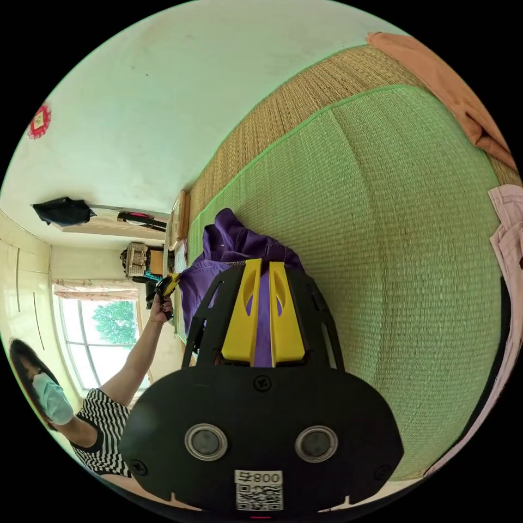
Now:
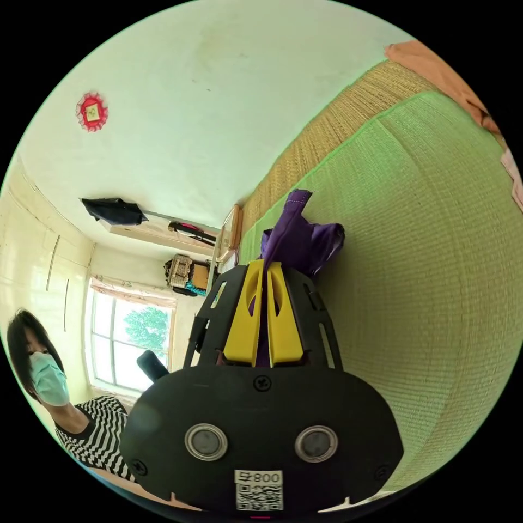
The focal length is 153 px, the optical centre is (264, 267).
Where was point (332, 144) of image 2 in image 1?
[274, 133]
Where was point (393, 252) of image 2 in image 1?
[318, 274]
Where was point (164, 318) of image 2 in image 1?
[130, 308]
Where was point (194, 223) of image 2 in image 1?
[142, 211]
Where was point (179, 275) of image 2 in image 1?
[136, 264]
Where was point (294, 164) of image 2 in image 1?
[236, 151]
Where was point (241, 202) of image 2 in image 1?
[187, 187]
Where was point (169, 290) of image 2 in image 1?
[129, 281]
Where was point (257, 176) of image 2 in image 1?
[202, 161]
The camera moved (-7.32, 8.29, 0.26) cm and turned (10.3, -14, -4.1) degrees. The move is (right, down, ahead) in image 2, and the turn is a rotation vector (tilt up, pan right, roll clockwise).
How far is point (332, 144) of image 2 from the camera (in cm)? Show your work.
Match in image 1: (274, 133)
Lens distortion: too large to triangulate
Depth by eye ~ 34.6 cm
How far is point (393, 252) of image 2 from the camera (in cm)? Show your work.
Match in image 1: (318, 274)
Lens distortion: too large to triangulate
Depth by eye ~ 19.9 cm
